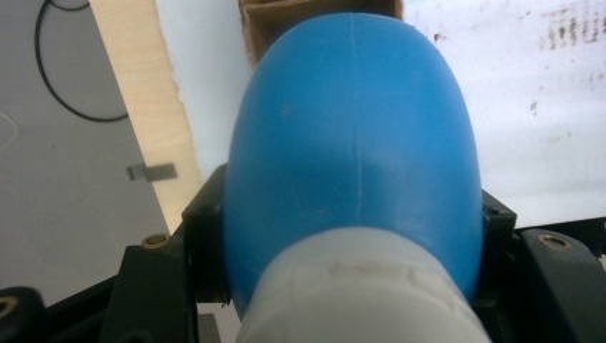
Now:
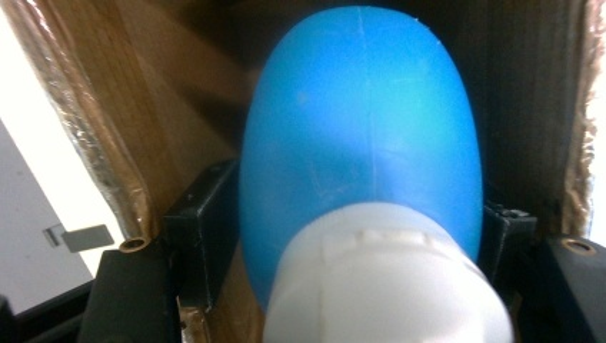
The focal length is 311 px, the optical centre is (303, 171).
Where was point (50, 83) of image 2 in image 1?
[250, 61]
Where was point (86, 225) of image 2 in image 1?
[160, 162]
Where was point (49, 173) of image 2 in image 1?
[144, 125]
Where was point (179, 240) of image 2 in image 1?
on the gripper
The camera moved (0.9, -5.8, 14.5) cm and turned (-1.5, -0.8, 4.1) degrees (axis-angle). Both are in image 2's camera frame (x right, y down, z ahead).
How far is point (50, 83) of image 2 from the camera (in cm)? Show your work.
Same point in image 1: (250, 61)
Lens distortion: small
Corrected for the turn = (250, 61) rotated by (1.5, 0.8, -4.1) degrees = (246, 56)
Parallax in x = 246 − 50 = 196 px
Pixels from centre = 246 − 303 = -57 px
Depth = (focal length × move right − pixels from centre × move ahead) / parallax = (311 × 0.9 − (-57) × 14.5) / 196 = (279.9 − (-826.5)) / 196 = 1106.4 / 196 = 5.6 cm
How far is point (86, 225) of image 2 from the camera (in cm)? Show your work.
Same point in image 1: (160, 162)
Lens distortion: small
Corrected for the turn = (160, 162) rotated by (1.5, 0.8, -4.1) degrees = (165, 164)
Parallax in x = 165 − 86 = 79 px
Pixels from centre = 165 − 303 = -138 px
Depth = (focal length × move right − pixels from centre × move ahead) / parallax = (311 × 0.9 − (-138) × 14.5) / 79 = (279.9 − (-2001)) / 79 = 2280.9 / 79 = 28.9 cm
